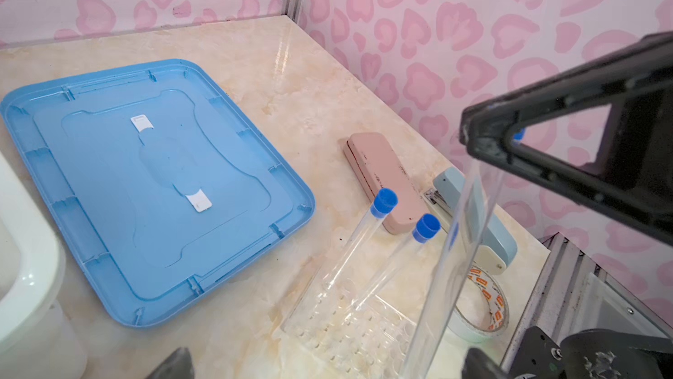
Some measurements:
Hey, the place where the tape roll at pixel (485, 311) is: how would the grey stapler at pixel (497, 239) have to move to get there, in the camera's left/right, up/down and forward/back?
(A) 2.3 cm to the left, 8.5 cm up and 1.3 cm back (B) 2.3 cm to the right, 8.5 cm up and 1.3 cm back (C) 2.3 cm to the right, 8.5 cm down and 1.3 cm back (D) 2.3 cm to the left, 8.5 cm down and 1.3 cm back
(D)
The pink case at pixel (382, 178) is the destination. Which way should the grey stapler be pushed: left or right?
(A) left (B) right
(A)
Moving the gripper 70 cm ahead, are its fingertips left short of the pink case at pixel (382, 178)?
(A) Yes (B) No
(B)
With respect to the picture, does the pink case at pixel (382, 178) head down or up to reach the tape roll?
(A) up (B) down
(B)
